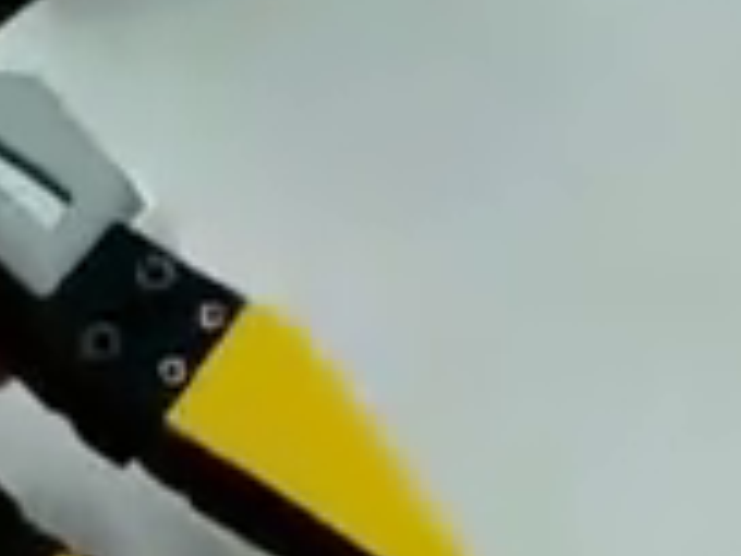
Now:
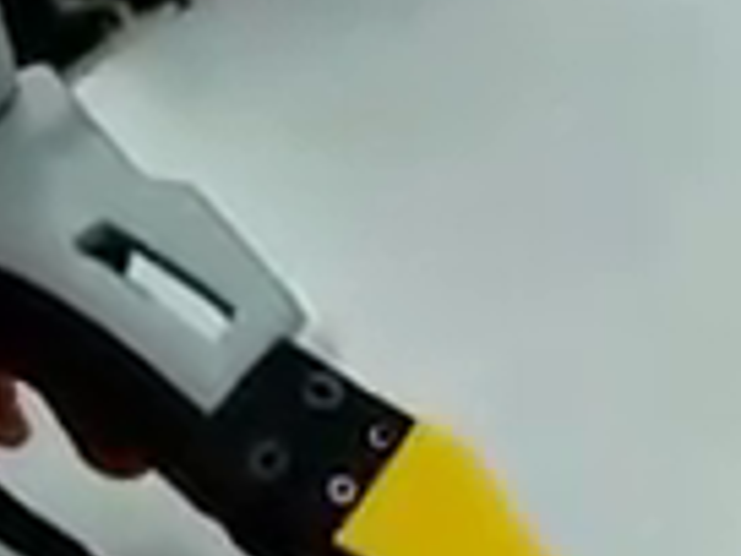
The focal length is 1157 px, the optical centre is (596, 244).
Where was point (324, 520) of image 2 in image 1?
[155, 401]
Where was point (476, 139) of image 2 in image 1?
[377, 61]
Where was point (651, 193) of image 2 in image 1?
[543, 106]
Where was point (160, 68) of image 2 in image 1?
[82, 13]
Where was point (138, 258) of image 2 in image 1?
out of view
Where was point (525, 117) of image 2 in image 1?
[426, 38]
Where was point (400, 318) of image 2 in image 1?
[293, 237]
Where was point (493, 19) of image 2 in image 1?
out of view
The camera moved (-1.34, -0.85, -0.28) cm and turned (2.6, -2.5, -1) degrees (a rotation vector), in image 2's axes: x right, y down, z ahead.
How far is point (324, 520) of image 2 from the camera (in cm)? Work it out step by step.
Match in image 1: (155, 401)
Lens distortion: too large to triangulate
Estimated depth ≈ 13.8 cm
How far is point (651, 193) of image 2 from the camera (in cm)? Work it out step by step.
Match in image 1: (543, 106)
Lens distortion: small
Corrected for the turn = (543, 106) rotated by (-2.6, 2.5, 1) degrees = (596, 159)
Disparity in x = 596 − 651 = -55 px
Pixels from centre = 596 − 596 = 0 px
Depth = (focal length × move right − pixels from centre × move ahead) ÷ disparity = (1157 × (-1.34) − 0 × (-0.28)) ÷ (-55) = (-1550.38 − 0) ÷ (-55) = -1550.38 ÷ (-55) = 28.2 cm
